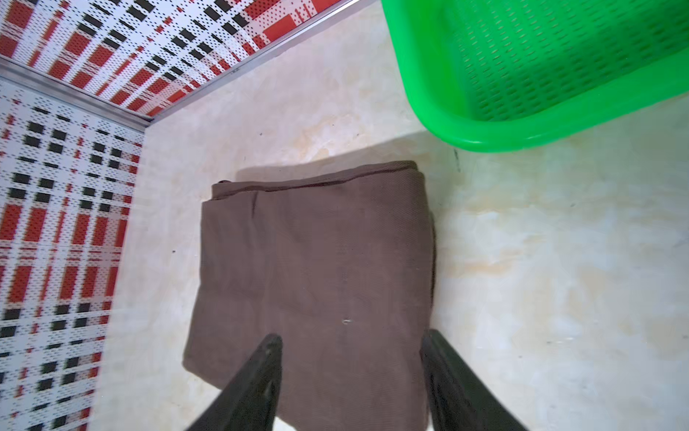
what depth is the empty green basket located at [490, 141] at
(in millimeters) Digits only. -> 143
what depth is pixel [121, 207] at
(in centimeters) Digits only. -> 68
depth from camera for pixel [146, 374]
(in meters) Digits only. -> 0.46
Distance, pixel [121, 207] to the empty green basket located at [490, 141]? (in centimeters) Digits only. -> 88
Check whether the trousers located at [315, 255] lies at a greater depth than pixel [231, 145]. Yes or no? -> No
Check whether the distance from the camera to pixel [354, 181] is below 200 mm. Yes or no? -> No
